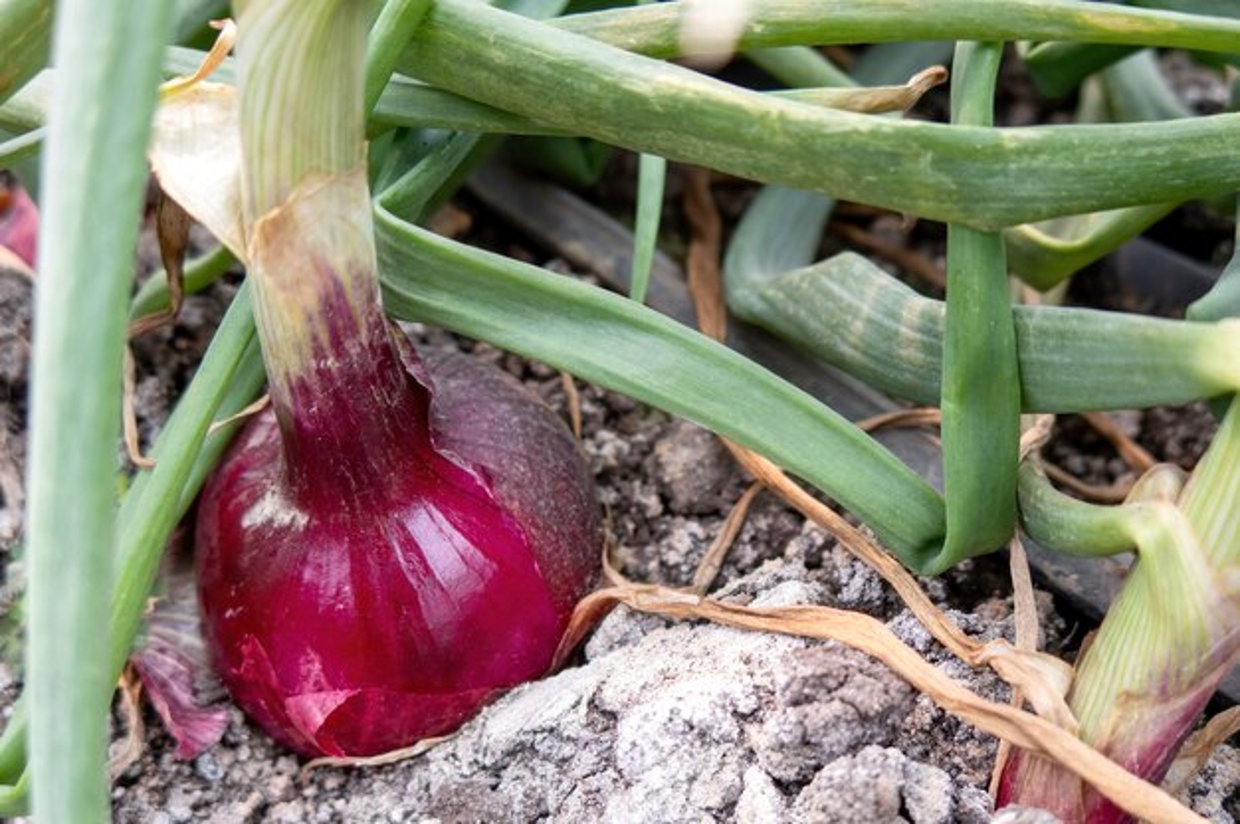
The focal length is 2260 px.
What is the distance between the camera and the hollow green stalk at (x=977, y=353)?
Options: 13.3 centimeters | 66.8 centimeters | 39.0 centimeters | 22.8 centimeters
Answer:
39.0 centimeters
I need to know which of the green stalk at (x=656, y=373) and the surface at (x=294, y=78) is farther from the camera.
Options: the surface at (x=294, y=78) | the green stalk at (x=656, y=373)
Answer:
the green stalk at (x=656, y=373)
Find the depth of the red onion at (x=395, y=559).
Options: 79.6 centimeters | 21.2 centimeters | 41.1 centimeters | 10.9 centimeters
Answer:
41.1 centimeters
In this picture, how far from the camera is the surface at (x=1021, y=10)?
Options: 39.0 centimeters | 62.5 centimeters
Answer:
39.0 centimeters
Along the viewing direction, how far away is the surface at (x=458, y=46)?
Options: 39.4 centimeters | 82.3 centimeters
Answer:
39.4 centimeters
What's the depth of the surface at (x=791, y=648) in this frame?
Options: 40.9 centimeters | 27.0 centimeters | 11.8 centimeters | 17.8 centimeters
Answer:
40.9 centimeters
